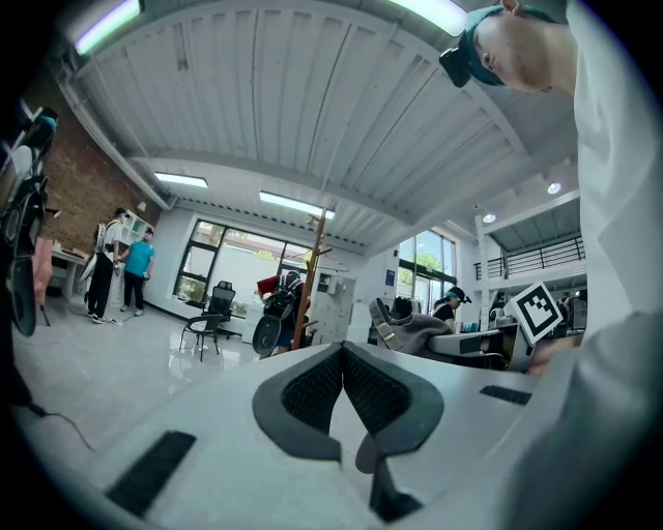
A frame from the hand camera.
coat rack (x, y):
(305, 293)
